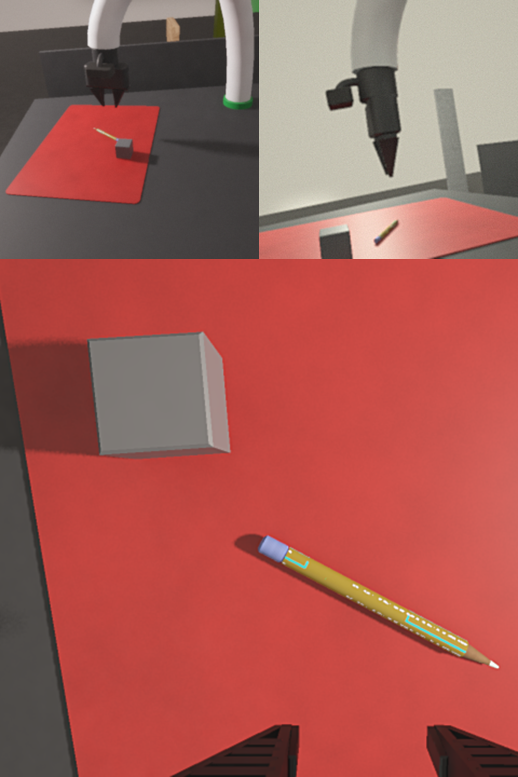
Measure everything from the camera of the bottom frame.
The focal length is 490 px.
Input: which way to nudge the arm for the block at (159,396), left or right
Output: Left.
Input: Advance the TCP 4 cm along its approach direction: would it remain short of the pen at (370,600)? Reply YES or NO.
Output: YES.
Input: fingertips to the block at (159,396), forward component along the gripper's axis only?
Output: ~4.9 cm.
